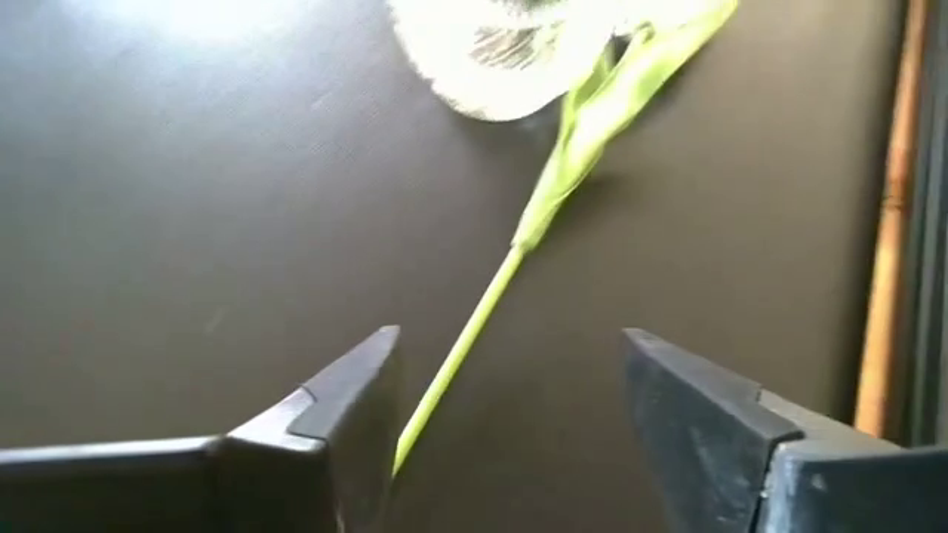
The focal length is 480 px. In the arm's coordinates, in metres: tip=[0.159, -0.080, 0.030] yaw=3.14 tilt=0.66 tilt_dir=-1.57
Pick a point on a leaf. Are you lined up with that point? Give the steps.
Leaf: at (510, 267)
Spot straight below the gripper: (518, 371)
Error right in the picture ≈ -0.002 m
Error up in the picture ≈ 0.035 m
Picture right, in the arm's axes = (cos(yaw), sin(yaw)) = (cos(3.14), sin(3.14)) = (-1.000, 0.002)
Picture up, in the arm's axes = (-sin(yaw), cos(yaw)) = (-0.002, -1.000)
Move = error right · picture right + error up · picture up = -0.002 · (-1.000, 0.002) + 0.035 · (-0.002, -1.000) = (0.002, -0.035) m
Target = tip + move = (0.159, -0.080) + (0.002, -0.035) = (0.161, -0.115) m
Distance to move = √(0.002² + (-0.035)²) = 0.035 m
Lined up (within 0.02 m)? 0.035 ≥ 0.02, so no
